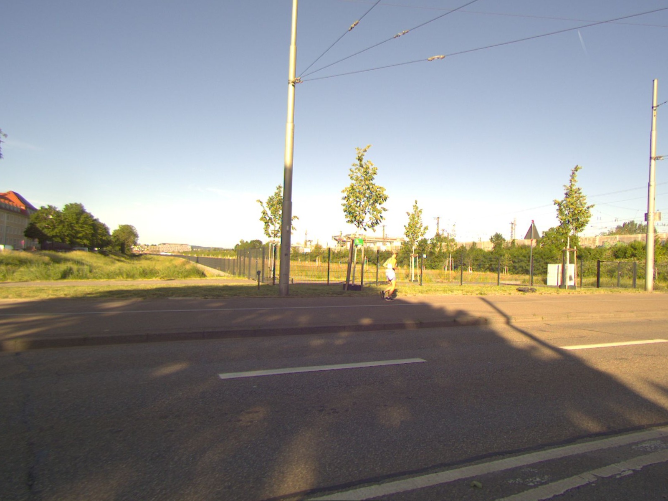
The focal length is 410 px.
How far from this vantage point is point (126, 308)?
28.8 feet

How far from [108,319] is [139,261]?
16221mm

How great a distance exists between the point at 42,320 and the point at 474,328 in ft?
27.4

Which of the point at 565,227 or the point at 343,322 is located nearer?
the point at 343,322

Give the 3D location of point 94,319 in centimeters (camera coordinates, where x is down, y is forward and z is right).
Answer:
(122, 769, -443)

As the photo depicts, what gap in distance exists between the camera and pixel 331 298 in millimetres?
11981

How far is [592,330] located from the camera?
892 centimetres

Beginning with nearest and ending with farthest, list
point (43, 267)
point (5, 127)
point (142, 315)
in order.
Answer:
point (142, 315) < point (43, 267) < point (5, 127)

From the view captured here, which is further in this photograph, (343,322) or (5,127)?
(5,127)

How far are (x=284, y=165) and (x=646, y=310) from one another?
12.6 metres

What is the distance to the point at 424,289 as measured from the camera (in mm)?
15207

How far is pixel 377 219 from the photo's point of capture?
53.9ft

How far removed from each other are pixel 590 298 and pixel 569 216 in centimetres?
665

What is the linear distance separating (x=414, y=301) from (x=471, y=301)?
2.10m

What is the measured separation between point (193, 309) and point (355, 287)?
6.83m

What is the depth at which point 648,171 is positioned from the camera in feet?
66.8

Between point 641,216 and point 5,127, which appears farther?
point 5,127

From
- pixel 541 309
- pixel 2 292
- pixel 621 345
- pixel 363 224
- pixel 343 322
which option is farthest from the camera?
pixel 363 224

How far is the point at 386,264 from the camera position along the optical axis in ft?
43.2

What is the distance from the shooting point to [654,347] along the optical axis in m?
7.08

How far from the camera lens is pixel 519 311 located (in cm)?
1115

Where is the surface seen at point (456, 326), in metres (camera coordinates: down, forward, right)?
(1.60, 8.94, 2.68)

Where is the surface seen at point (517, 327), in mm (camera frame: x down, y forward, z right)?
(1657, 9108, 4103)
